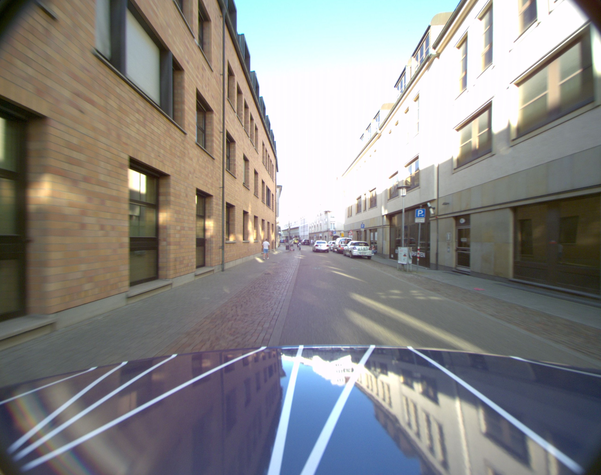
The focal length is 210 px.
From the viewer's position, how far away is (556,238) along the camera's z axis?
6.15m

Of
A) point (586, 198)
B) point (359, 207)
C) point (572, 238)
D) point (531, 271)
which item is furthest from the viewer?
point (359, 207)

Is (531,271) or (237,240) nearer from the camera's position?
(531,271)

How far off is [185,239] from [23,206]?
3.95 meters

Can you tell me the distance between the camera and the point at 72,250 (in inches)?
147

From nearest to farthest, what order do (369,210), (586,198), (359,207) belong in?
(586,198) < (369,210) < (359,207)

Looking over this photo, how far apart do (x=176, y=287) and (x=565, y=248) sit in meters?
11.8

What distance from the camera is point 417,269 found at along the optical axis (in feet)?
45.6

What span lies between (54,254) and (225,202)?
757 centimetres

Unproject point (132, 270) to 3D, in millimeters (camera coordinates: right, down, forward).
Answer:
(-4552, 827, 5677)

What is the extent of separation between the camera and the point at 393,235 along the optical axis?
19.6 m

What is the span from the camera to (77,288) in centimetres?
382

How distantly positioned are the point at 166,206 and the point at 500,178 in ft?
38.0

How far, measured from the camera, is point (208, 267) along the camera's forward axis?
366 inches

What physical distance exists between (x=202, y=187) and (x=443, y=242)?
39.6 feet

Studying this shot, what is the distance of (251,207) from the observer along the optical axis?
16024 millimetres

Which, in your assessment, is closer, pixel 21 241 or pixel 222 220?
pixel 21 241

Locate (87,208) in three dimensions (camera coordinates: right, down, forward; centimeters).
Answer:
(-404, -60, 398)

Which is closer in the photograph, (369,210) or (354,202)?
(369,210)

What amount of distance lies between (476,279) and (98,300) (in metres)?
12.5

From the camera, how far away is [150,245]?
20.2ft

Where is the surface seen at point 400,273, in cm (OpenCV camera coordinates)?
(517, 177, 1102)

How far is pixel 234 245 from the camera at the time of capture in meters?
12.2
